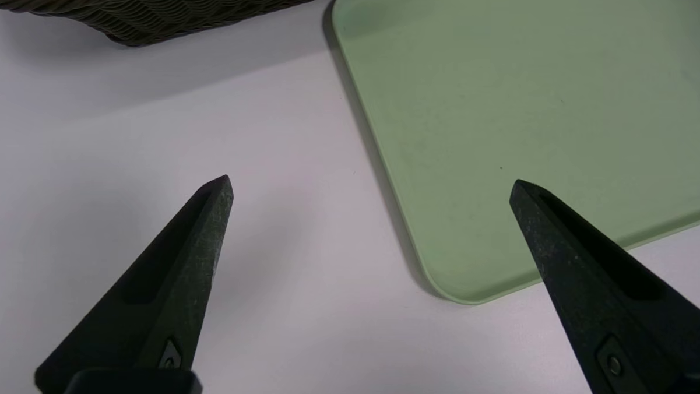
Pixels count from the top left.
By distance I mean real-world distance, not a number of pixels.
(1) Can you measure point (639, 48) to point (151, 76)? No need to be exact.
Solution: About 405mm, straight-line.
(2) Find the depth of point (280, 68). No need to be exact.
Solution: That's 304mm.
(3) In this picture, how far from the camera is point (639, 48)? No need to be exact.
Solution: 320mm or so.
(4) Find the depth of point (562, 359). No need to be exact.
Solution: I'd estimate 265mm.
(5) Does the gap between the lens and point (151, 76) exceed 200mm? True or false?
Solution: true
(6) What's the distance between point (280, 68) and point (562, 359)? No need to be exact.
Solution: Close to 303mm.
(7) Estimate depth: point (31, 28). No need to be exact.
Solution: Estimated at 301mm.
